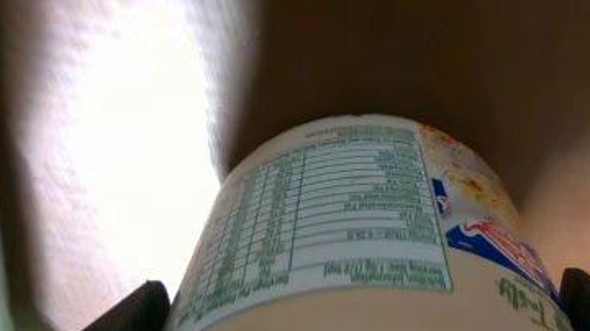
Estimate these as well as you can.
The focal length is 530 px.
The range from the camera to the spot at (x=502, y=310) is 0.066 m.
The spot at (x=276, y=276) and the spot at (x=213, y=13) are 0.051 m apart.
From where the picture was taken, the spot at (x=530, y=110) is about 0.104 m away.
Straight-line distance, the spot at (x=100, y=53) to the spot at (x=261, y=122): 0.033 m.
Relative to the camera, the spot at (x=100, y=53) sits at a depth of 0.104 m.
As the crow flies, the spot at (x=438, y=136) to the spot at (x=502, y=310) is 0.044 m.
Comparing how far the spot at (x=438, y=136) and the spot at (x=276, y=276) are from the camera, the nearer is the spot at (x=276, y=276).
In camera coordinates, the spot at (x=213, y=13) has a depth of 0.098 m.
